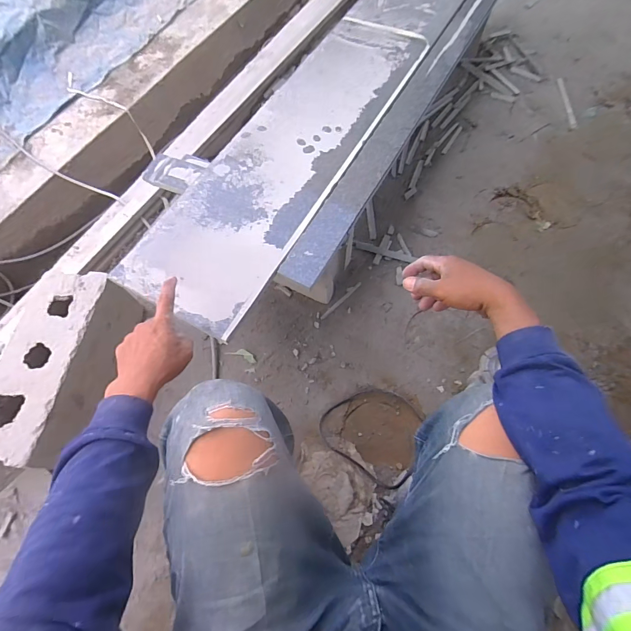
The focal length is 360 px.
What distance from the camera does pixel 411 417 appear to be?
0.819 metres

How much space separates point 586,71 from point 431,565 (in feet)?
5.608

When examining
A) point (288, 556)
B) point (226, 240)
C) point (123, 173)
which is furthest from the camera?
point (123, 173)

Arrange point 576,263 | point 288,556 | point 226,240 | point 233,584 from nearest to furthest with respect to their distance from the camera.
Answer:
1. point 233,584
2. point 288,556
3. point 226,240
4. point 576,263

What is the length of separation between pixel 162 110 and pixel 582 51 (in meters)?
1.591

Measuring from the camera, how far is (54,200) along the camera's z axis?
115.3 cm

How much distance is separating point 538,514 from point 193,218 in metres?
0.721

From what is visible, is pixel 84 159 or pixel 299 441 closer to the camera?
pixel 299 441

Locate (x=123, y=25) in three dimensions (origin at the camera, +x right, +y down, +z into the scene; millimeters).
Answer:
(-766, -1159, 1432)

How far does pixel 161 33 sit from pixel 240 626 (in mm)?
1859

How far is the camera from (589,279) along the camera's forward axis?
1.012 m

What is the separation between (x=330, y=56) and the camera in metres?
0.950

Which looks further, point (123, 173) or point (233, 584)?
point (123, 173)

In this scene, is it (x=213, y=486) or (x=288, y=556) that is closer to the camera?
(x=213, y=486)

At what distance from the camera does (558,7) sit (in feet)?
4.753

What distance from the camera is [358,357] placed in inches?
34.16

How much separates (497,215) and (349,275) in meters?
0.487

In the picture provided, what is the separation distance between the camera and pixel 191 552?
0.343 meters

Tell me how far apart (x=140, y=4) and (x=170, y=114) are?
52.0 cm

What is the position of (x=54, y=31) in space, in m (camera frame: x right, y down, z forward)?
(-0.968, -1.054, 1.327)

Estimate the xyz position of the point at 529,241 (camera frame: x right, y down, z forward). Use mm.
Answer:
(605, -208, 1013)

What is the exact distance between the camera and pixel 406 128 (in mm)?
831

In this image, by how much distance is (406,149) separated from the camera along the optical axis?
115.3 cm
